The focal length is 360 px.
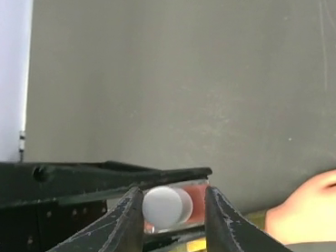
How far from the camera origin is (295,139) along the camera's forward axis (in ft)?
1.56

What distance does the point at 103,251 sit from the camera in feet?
0.27

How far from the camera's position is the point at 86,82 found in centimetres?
67.6

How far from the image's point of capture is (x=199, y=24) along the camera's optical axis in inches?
21.56

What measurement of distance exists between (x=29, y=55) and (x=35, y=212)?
647 mm

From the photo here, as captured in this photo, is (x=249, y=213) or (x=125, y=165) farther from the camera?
(x=249, y=213)

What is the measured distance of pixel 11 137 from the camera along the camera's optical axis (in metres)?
0.83

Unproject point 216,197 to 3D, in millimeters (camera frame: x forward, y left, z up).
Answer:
(124, -17, -25)

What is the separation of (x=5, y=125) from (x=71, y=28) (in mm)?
287

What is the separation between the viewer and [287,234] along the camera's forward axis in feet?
1.44

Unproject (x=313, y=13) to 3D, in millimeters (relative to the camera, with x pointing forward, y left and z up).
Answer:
(459, -189, 146)

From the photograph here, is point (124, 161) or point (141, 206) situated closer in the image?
point (141, 206)

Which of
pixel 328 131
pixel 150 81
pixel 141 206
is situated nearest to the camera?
pixel 141 206

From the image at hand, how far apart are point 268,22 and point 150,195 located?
422 mm

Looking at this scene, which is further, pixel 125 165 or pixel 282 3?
pixel 282 3

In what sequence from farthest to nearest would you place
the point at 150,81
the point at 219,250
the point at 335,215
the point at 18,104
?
the point at 18,104
the point at 150,81
the point at 335,215
the point at 219,250

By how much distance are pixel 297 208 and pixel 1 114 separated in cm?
65.7

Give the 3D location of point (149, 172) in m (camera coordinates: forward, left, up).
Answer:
(0.176, 0.009, -0.023)

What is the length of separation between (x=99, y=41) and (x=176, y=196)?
56.6 centimetres

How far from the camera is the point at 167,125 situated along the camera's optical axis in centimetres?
58.4

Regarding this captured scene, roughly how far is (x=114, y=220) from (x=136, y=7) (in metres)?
0.56

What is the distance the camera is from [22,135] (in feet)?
2.65

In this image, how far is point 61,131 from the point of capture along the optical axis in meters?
0.72
